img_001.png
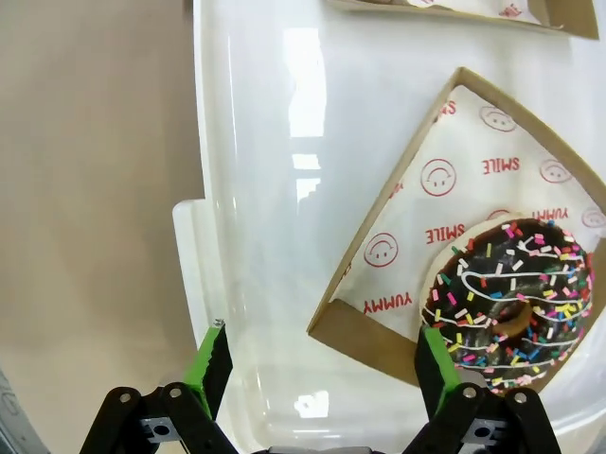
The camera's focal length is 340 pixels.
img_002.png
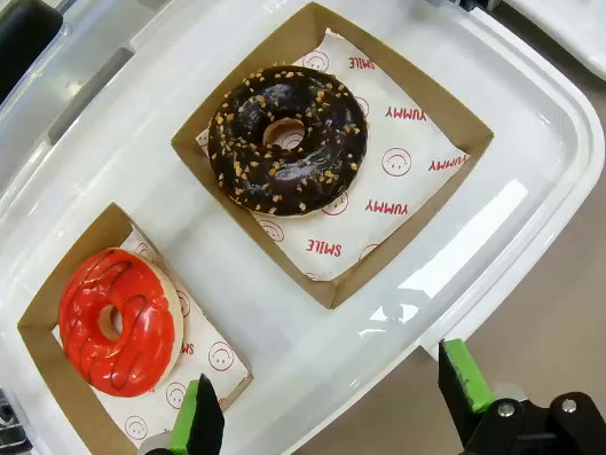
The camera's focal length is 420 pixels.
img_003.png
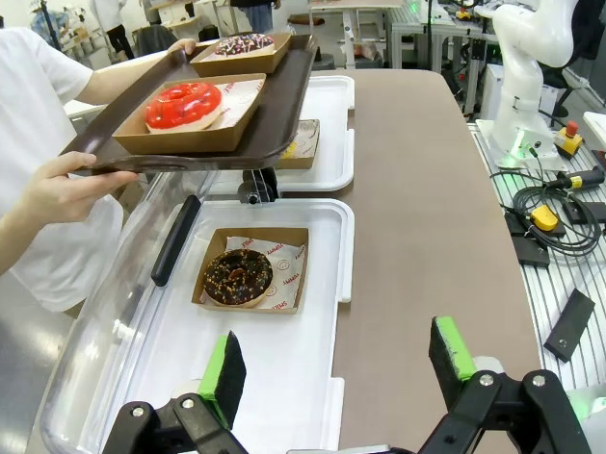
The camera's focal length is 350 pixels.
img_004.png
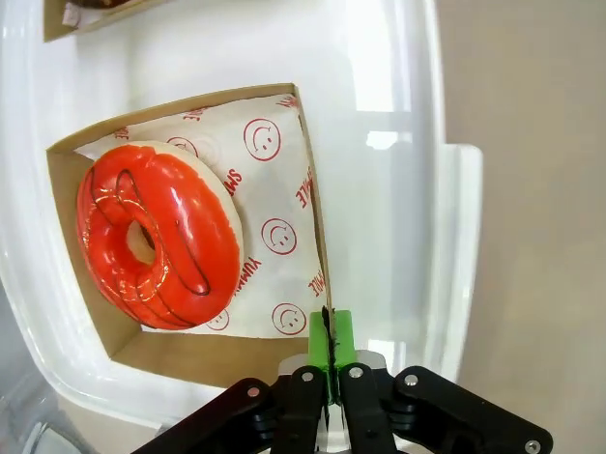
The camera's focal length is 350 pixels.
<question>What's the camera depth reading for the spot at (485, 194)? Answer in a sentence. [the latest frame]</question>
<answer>The spot at (485, 194) has a depth from the camera of 158 mm.</answer>
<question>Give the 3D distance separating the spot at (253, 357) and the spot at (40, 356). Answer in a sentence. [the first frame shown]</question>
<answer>In the real scene, the spot at (253, 357) and the spot at (40, 356) are separated by 199 mm, point to point.</answer>
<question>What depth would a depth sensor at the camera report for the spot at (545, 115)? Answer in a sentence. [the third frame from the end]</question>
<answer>The z-distance from the camera to the spot at (545, 115) is 219 mm.</answer>
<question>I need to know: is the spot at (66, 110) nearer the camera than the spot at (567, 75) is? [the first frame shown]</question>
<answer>no</answer>
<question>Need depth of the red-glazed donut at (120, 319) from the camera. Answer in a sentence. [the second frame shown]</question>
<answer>Measured from the camera, the red-glazed donut at (120, 319) is 240 mm away.</answer>
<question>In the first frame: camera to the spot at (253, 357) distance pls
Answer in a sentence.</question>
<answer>From the lens, the spot at (253, 357) is about 181 mm away.</answer>
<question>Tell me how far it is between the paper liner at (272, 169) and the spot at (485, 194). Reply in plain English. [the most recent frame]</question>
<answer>Straight-line distance, the paper liner at (272, 169) to the spot at (485, 194): 106 mm.</answer>
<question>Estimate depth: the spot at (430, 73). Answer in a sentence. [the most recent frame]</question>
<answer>The distance from the camera to the spot at (430, 73) is 129 mm.</answer>
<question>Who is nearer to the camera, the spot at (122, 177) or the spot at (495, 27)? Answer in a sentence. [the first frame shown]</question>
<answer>For the spot at (122, 177) versus the spot at (495, 27), closer to the camera is the spot at (495, 27).</answer>
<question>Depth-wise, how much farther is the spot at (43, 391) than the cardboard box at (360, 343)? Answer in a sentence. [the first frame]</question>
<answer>Seen from the camera, the spot at (43, 391) lies further off than the cardboard box at (360, 343) by about 66 mm.</answer>
